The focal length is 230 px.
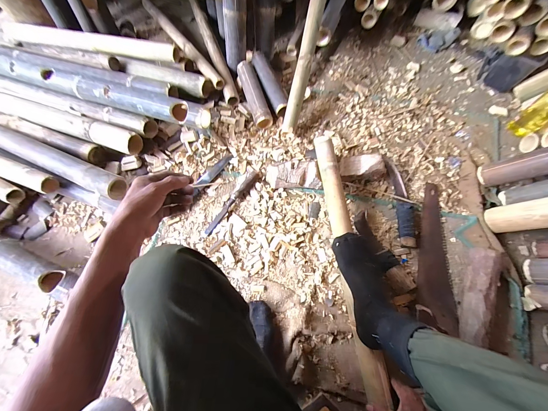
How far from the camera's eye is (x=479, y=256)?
0.59m

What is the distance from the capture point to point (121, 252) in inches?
13.08

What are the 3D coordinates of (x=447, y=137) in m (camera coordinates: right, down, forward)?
(0.562, -0.220, 0.756)

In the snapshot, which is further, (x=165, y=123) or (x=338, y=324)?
(x=165, y=123)

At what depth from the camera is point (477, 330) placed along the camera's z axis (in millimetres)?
519

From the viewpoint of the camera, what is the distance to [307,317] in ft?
1.88

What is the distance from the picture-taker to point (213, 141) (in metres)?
0.77

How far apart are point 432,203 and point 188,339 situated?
71.1 cm

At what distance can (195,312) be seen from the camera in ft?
0.89

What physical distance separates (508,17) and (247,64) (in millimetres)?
760

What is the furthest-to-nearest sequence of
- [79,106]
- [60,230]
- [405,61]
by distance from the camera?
[405,61] > [79,106] > [60,230]

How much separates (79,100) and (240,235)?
68.1cm

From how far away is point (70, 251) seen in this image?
0.66 metres

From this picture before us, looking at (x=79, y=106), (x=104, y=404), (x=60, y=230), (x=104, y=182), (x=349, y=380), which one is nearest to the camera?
(x=104, y=404)

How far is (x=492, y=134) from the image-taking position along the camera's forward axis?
756mm

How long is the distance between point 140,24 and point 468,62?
128.3 centimetres

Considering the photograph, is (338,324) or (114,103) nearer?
(338,324)

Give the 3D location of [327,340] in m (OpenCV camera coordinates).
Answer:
(0.130, 0.330, 0.569)

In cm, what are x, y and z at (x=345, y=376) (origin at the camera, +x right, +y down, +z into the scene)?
(16.6, 39.5, 53.9)

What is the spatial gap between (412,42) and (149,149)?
1047 millimetres

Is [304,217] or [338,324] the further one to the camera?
[304,217]

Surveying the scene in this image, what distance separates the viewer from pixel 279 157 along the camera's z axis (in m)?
0.74

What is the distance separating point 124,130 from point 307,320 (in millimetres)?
781
